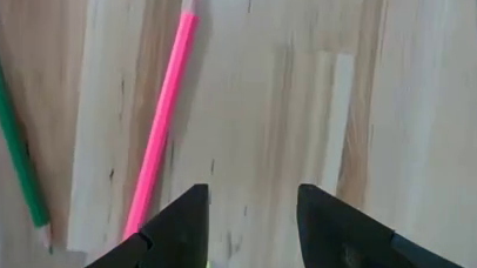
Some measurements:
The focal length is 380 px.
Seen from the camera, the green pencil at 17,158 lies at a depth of 182 mm.
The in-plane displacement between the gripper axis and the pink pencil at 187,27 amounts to 28 mm to the left and 43 mm up.
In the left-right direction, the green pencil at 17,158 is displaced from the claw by 110 mm to the left.
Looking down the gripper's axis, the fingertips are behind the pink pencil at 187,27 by 91 mm.
